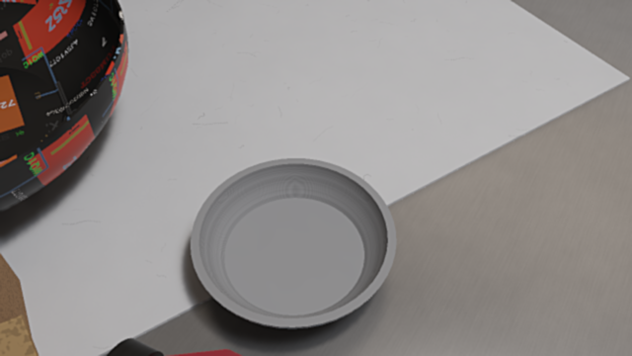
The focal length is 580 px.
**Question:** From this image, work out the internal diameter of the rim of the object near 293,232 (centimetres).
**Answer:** 9.1 cm

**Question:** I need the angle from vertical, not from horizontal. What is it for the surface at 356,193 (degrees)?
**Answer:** 27 degrees

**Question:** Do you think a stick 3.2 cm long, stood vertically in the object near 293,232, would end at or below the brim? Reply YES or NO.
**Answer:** NO

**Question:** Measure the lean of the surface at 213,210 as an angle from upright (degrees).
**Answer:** 25 degrees

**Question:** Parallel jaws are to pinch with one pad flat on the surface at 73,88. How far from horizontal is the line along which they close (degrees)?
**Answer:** 65 degrees

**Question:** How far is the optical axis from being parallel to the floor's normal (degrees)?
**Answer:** 41 degrees

